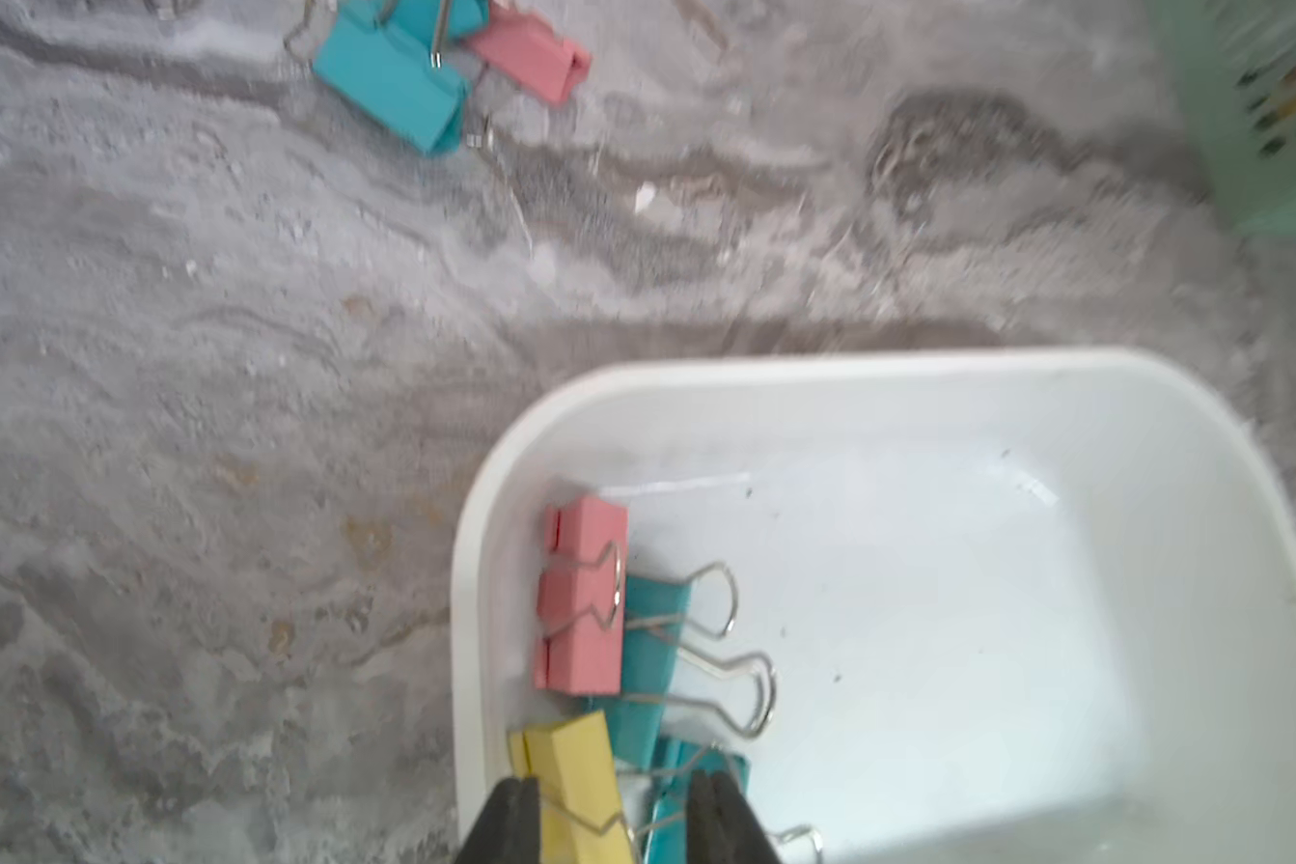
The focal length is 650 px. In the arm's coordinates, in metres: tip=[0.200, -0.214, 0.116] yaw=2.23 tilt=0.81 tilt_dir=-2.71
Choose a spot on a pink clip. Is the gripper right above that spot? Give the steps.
Pink clip: pixel (584, 599)
Where the gripper would land: (548, 735)
Gap right in the picture ≈ 0.008 m
Gap up in the picture ≈ 0.030 m
Picture right, in the arm's axes = (cos(yaw), sin(yaw)) = (cos(2.23), sin(2.23)) = (-0.612, 0.790)
Picture up, in the arm's axes = (-sin(yaw), cos(yaw)) = (-0.790, -0.612)
Move = gap right * picture right + gap up * picture up = 0.008 * (-0.612, 0.790) + 0.030 * (-0.790, -0.612) = (-0.029, -0.012) m
Target = tip + move = (0.200, -0.214) + (-0.029, -0.012) = (0.171, -0.226) m
Length of the move = sqrt((-0.029)^2 + (-0.012)^2) = 0.031 m
Lined up (within 0.02 m)? 0.031 >= 0.02, so no
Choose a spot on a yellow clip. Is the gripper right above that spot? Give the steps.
Yellow clip: pixel (579, 837)
Where the gripper would land: (548, 735)
Gap right in the picture ≈ 0.009 m
Gap up in the picture ≈ -0.022 m
Picture right, in the arm's axes = (cos(yaw), sin(yaw)) = (cos(2.23), sin(2.23)) = (-0.612, 0.790)
Picture up, in the arm's axes = (-sin(yaw), cos(yaw)) = (-0.790, -0.612)
Move = gap right * picture right + gap up * picture up = 0.009 * (-0.612, 0.790) + (-0.022) * (-0.790, -0.612) = (0.012, 0.021) m
Target = tip + move = (0.200, -0.214) + (0.012, 0.021) = (0.212, -0.193) m
Length of the move = sqrt(0.012^2 + 0.021^2) = 0.024 m
Lined up (within 0.02 m)? 0.024 >= 0.02, so no
